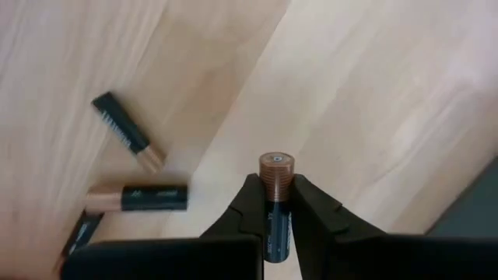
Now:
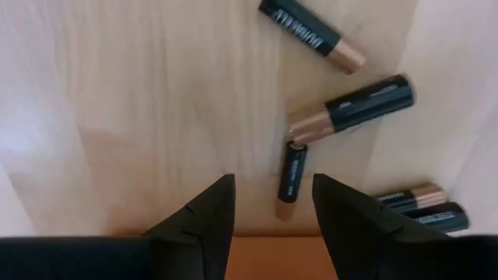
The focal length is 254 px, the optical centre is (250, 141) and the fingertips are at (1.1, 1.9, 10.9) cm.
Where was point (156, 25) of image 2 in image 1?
out of view
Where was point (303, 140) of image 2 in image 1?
[95, 209]
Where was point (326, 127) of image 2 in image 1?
[117, 205]
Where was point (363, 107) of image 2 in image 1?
[150, 199]
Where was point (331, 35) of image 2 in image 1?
[142, 139]
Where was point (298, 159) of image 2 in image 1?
[87, 223]
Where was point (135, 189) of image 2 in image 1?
out of view
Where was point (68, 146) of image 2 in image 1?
out of view
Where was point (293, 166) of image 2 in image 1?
[82, 227]
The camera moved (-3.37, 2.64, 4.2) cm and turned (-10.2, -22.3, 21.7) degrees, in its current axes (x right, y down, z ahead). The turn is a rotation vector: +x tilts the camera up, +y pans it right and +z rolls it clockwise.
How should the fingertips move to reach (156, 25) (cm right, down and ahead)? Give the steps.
Same point in image 1: out of view, so can't triangulate
Estimated depth ≈ 9.6 cm
Right of the camera = (x - centre x) * depth / focal length = (156 - 250) * 9.6 / 254 = -3.6 cm
Down from the camera = (y - centre y) * depth / focal length = (25 - 141) * 9.6 / 254 = -4.4 cm
Offset = (right, down, depth) - fingertips = (-3.6, -4.4, 9.6) - (1.1, 1.9, 10.9) = (-4.7, -6.3, -1.3) cm
Between the fingers? no
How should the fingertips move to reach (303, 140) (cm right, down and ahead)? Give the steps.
Same point in image 1: (95, 209)
Lens distortion: small
Without the rotation = (95, 209) rotated by (10.2, 22.3, -21.7) degrees = (232, 185)
Disparity in x = 232 - 303 = -71 px
Pixels from centre = 232 - 250 = -18 px
Depth = (focal length * move right - pixels from centre * move ahead) / disparity = (254 * (-3.37) - (-18) * 4.2) / (-71) = (-855.98 - (-75.6)) / (-71) = -780.38 / (-71) = 11.0 cm
Right of the camera = (x - centre x) * depth / focal length = (303 - 250) * 11.0 / 254 = 2.3 cm
Down from the camera = (y - centre y) * depth / focal length = (140 - 141) * 11.0 / 254 = 0.0 cm
Offset = (right, down, depth) - fingertips = (2.3, 0.0, 11.0) - (1.1, 1.9, 10.9) = (1.2, -1.9, 0.1) cm
Between the fingers? maybe
